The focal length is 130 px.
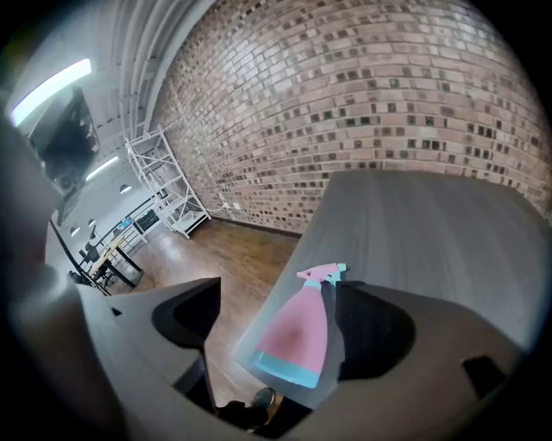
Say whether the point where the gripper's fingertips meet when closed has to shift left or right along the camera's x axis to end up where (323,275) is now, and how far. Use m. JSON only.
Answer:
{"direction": "right", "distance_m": 0.093}

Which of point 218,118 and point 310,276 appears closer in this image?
point 310,276

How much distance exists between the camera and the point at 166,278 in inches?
53.66

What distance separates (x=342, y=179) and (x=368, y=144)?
276mm

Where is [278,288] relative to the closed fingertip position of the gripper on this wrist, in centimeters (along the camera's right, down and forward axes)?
(0.8, 9.5, 13.5)

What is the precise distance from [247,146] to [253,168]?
0.187m

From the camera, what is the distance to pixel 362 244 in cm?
25.9

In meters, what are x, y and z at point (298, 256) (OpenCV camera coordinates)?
(0.049, 0.095, 0.294)

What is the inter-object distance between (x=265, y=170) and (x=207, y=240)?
144.1 cm

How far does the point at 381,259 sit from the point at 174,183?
11.136ft

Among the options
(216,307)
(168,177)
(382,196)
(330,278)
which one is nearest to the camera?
(216,307)

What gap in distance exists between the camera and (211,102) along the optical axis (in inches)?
32.11

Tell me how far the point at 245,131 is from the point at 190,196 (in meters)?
1.808

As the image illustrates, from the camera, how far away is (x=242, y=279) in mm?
1113

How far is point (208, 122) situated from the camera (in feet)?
3.199

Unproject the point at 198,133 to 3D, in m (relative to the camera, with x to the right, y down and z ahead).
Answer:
(-0.847, -0.882, 1.126)

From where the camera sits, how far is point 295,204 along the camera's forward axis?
1080 millimetres

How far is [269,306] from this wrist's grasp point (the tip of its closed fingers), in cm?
16.0

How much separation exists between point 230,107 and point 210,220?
79.04 inches

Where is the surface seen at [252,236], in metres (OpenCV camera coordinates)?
(-0.316, 0.254, 1.575)

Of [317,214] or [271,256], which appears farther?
[271,256]

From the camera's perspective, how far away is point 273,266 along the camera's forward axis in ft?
3.744

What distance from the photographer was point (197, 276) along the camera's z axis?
1271 mm

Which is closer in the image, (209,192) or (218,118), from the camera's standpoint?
(218,118)

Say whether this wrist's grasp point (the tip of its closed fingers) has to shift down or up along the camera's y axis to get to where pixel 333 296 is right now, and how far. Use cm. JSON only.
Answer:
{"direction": "down", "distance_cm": 9.1}

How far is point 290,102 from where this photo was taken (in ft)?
1.969

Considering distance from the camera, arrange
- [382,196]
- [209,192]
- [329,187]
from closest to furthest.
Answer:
1. [382,196]
2. [329,187]
3. [209,192]
